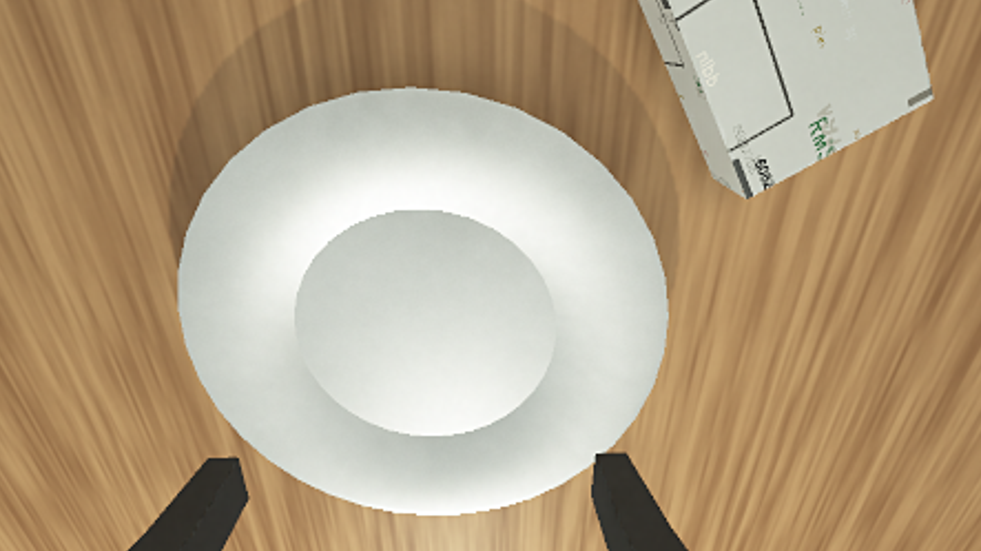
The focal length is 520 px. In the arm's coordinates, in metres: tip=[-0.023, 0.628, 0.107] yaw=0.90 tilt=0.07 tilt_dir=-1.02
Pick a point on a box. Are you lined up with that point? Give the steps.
Box: pixel (787, 32)
Going straight down, the gripper lands at: (448, 259)
Error right in the picture: about 0.092 m
Error up in the picture: about 0.072 m
Picture right, in the arm's axes = (cos(yaw), sin(yaw)) = (cos(0.90), sin(0.90)) = (0.622, 0.783)
Picture up, in the arm's axes = (-sin(yaw), cos(yaw)) = (-0.783, 0.622)
Move = error right * picture right + error up * picture up = 0.092 * (0.622, 0.783) + 0.072 * (-0.783, 0.622) = (0.001, 0.117) m
Goal = tip + move = (-0.023, 0.628) + (0.001, 0.117) = (-0.022, 0.745) m
Distance to move = sqrt(0.001^2 + 0.117^2) = 0.117 m
Lined up (within 0.02 m)? 0.117 >= 0.02, so no
